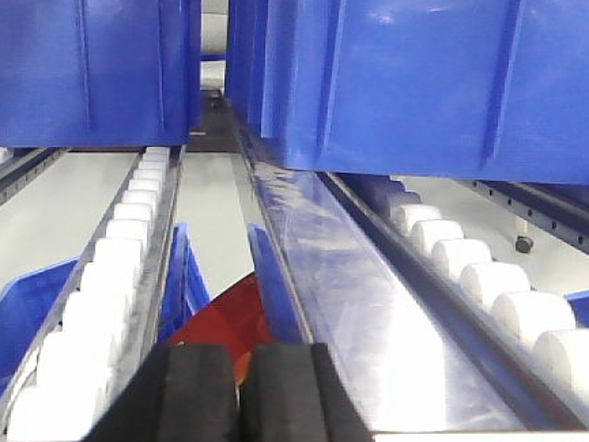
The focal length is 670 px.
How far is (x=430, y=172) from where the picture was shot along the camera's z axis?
43.6 cm

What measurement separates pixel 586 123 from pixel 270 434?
1.321ft

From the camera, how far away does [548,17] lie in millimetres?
402

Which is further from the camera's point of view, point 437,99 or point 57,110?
point 57,110

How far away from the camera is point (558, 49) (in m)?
0.411

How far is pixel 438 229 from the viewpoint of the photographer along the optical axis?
0.364 metres

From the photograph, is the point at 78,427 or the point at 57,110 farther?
the point at 57,110

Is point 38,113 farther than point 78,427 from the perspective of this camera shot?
Yes

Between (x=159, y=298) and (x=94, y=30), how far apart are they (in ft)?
1.192

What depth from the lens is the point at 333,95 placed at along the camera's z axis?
40.7cm

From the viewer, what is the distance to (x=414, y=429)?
187 mm

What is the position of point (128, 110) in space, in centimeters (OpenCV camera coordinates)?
(-15.2, -10.1, 60.1)

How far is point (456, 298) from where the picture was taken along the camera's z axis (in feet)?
1.000

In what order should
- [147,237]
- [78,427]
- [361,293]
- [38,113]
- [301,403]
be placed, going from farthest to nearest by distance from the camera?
[38,113] → [147,237] → [361,293] → [78,427] → [301,403]

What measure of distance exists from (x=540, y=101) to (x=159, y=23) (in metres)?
0.327

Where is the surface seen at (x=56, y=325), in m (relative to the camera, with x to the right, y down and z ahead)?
(-0.089, 0.039, 0.246)

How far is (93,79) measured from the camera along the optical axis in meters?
0.584

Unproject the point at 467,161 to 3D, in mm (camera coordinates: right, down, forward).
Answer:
(108, -38, 435)

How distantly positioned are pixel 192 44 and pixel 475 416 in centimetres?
49.2

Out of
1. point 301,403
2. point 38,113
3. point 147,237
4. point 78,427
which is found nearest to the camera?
point 301,403

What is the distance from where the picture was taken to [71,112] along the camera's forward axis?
0.590 meters

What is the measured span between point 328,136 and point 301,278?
0.536 ft

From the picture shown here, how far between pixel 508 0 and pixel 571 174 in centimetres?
12.0
